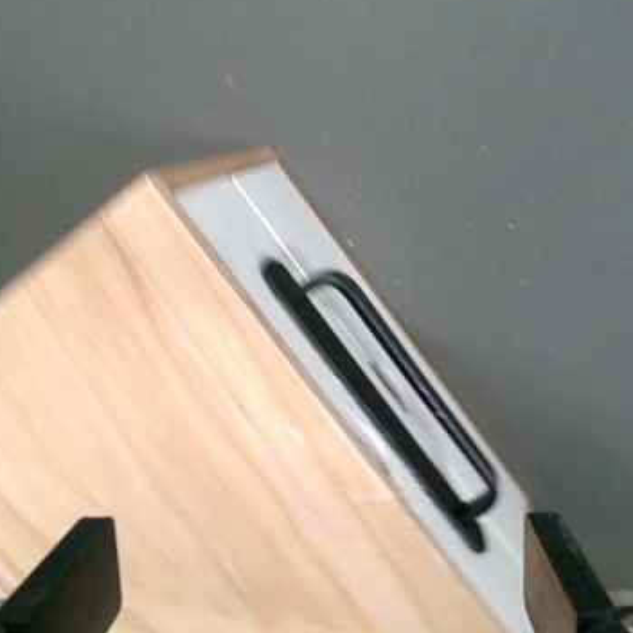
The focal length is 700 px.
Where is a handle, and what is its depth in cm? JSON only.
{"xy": [292, 294], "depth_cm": 37.3}
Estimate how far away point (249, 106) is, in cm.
51.1
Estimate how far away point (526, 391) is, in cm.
53.9
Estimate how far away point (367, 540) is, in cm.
34.8
